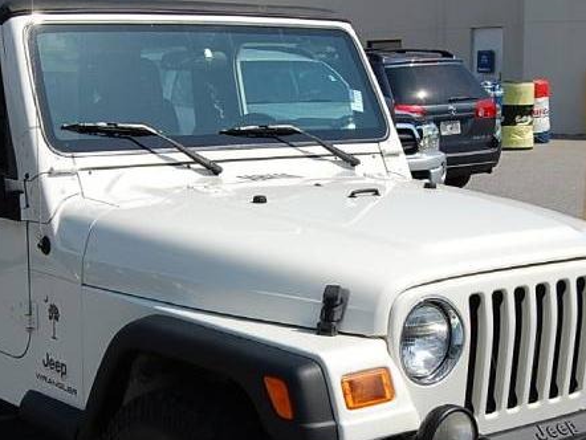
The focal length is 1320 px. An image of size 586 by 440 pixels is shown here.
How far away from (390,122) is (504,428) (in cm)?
185

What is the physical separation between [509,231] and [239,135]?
1.31 meters

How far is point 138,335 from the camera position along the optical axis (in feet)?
12.7

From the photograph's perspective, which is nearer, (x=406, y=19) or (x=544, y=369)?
(x=544, y=369)

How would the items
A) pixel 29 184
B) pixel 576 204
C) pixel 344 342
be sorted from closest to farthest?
pixel 344 342 < pixel 29 184 < pixel 576 204

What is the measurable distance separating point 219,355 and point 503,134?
20.9 meters

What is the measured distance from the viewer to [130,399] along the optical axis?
4.02m

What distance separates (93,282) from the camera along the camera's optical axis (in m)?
4.26

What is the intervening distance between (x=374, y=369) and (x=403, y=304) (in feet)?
0.71

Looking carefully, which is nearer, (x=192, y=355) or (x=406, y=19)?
(x=192, y=355)

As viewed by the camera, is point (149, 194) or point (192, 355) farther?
point (149, 194)

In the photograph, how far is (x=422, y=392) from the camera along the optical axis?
12.0 feet

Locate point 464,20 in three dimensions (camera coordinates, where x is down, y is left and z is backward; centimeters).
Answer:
(-448, -387, -3039)

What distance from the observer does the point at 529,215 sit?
4339 mm

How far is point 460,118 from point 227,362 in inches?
539

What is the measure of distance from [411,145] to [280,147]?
1626mm

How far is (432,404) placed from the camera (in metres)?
3.68

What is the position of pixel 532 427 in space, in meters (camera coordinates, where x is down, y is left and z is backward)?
(0.62, -0.71, -3.91)

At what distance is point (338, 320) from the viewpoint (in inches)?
143

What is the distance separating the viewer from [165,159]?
476 centimetres

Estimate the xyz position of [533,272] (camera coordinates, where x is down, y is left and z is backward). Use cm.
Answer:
(15, -70, -389)

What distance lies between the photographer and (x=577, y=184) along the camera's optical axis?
17794 millimetres

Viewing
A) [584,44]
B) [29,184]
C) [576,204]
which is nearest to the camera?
[29,184]
